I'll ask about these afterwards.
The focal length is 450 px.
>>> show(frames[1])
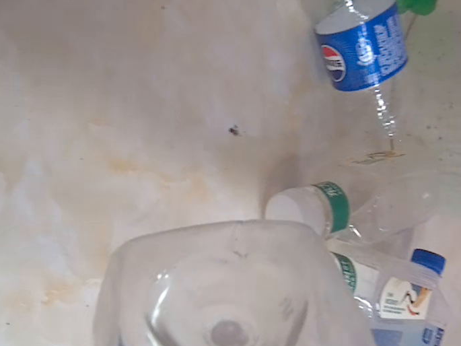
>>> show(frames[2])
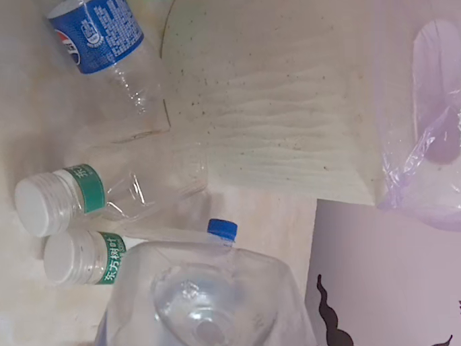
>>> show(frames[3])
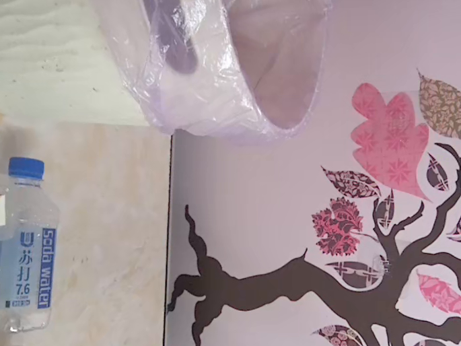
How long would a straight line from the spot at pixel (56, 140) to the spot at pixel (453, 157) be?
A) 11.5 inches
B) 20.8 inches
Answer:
B) 20.8 inches
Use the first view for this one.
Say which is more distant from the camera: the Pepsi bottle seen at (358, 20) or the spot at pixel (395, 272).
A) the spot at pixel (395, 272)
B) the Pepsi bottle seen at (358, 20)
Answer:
A) the spot at pixel (395, 272)
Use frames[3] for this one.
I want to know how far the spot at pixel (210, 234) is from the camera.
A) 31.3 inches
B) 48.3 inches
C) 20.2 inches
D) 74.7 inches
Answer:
A) 31.3 inches
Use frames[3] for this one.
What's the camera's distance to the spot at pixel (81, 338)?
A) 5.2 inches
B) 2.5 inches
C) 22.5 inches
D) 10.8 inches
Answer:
C) 22.5 inches
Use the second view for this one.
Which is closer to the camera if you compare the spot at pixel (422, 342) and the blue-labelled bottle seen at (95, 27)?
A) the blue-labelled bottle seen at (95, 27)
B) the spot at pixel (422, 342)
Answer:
A) the blue-labelled bottle seen at (95, 27)
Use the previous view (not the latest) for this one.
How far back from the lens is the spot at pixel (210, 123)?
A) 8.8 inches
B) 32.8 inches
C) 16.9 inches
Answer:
C) 16.9 inches
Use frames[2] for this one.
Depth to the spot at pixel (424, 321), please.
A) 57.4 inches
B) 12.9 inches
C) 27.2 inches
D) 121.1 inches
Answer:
C) 27.2 inches
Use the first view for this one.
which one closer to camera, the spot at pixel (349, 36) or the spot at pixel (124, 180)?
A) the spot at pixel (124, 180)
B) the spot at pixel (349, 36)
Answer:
A) the spot at pixel (124, 180)
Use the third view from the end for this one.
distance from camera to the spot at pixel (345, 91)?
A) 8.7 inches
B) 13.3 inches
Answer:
B) 13.3 inches
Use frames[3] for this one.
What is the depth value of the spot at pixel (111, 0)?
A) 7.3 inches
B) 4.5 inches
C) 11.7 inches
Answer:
C) 11.7 inches
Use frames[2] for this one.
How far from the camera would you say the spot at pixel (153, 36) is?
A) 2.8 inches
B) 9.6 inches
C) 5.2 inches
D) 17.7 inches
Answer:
D) 17.7 inches
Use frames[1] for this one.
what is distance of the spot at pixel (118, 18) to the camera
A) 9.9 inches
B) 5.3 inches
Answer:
A) 9.9 inches
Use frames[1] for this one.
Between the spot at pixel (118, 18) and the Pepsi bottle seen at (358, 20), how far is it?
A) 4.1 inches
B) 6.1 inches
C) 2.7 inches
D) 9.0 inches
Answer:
B) 6.1 inches
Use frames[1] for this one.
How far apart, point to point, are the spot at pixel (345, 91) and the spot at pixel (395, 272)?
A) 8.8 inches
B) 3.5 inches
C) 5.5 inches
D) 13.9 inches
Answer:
C) 5.5 inches
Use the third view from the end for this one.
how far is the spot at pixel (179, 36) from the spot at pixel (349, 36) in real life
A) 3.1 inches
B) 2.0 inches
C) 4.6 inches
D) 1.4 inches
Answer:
C) 4.6 inches
